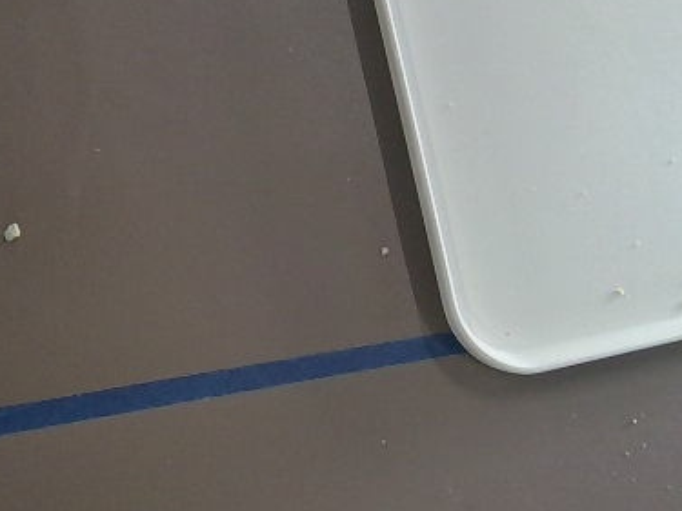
### Depth reading at the surface at (666, 210)?
406 millimetres.

### Which one's nearer, the surface at (513, 15) or the surface at (117, 439)?
The surface at (117, 439).

### How far is the surface at (666, 210) away from the surface at (633, 15)?
95 millimetres.

